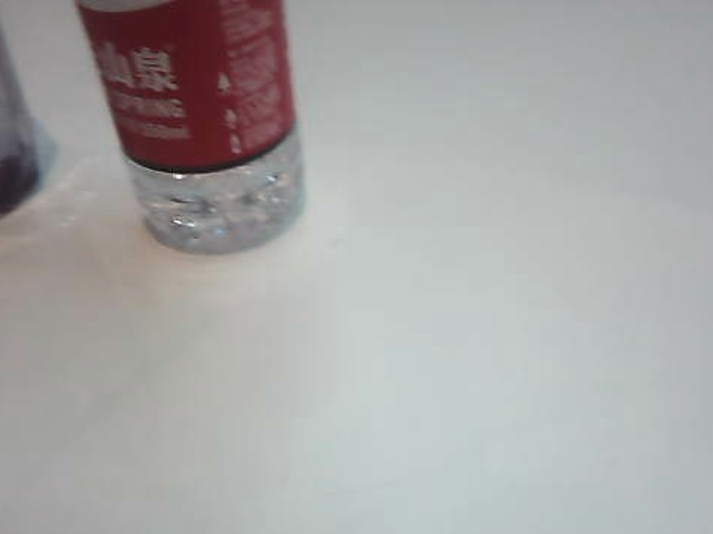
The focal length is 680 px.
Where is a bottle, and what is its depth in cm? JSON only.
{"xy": [196, 75], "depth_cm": 19.9}
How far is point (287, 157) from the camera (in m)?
0.239
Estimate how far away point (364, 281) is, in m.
0.235
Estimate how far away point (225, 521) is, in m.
0.176
